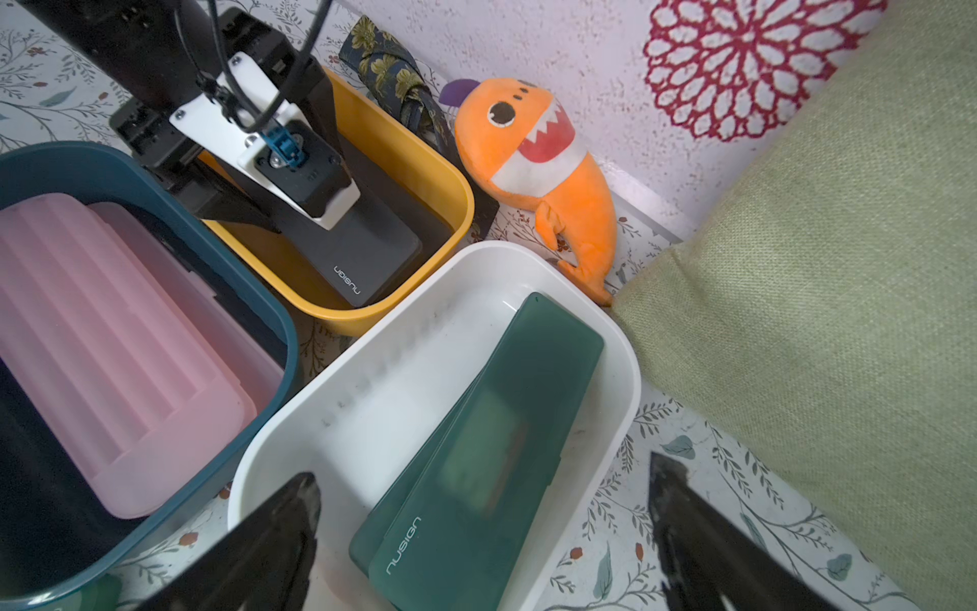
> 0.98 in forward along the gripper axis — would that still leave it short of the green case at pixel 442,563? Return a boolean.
True
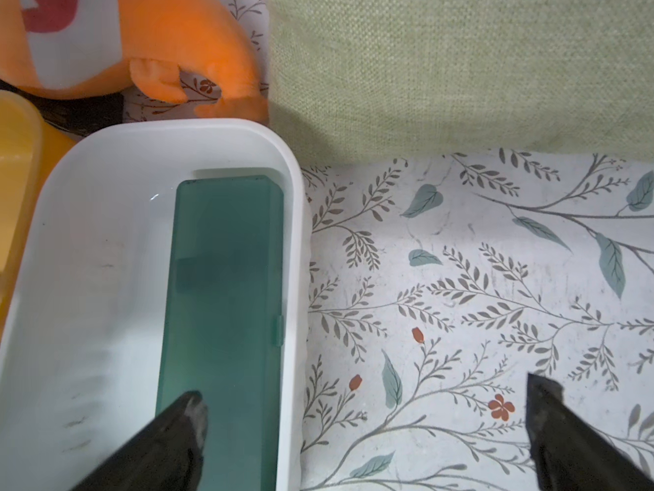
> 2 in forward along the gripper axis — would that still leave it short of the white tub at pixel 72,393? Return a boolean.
True
